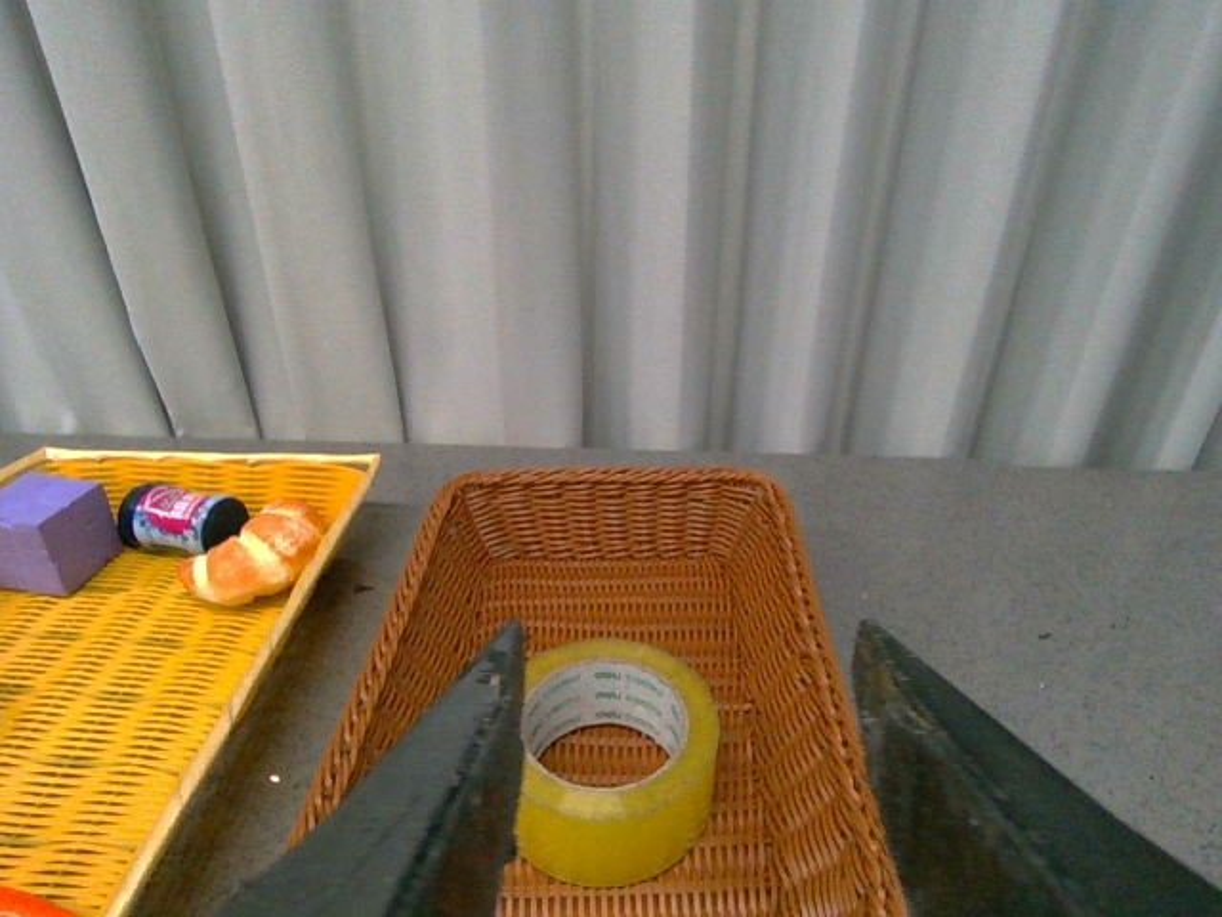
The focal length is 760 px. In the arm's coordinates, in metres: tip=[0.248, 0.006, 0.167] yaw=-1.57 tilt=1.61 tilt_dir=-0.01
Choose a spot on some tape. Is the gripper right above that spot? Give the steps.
Tape: pixel (592, 835)
Where the gripper would land: below the image
Offset right in the image ≈ -0.022 m
Offset up in the image ≈ 0.139 m
Image right, in the arm's axes = (cos(yaw), sin(yaw)) = (cos(-1.57), sin(-1.57)) = (0.001, -1.000)
Image up, in the arm's axes = (-sin(yaw), cos(yaw)) = (1.000, 0.001)
Move = offset right × image right + offset up × image up = -0.022 × (0.001, -1.000) + 0.139 × (1.000, 0.001) = (0.139, 0.022) m
Target = tip + move = (0.248, 0.006) + (0.139, 0.022) = (0.387, 0.028) m
Length of the move = √(0.139² + 0.022²) = 0.141 m
Lined up (within 0.02 m)? 0.141 ≥ 0.02, so no
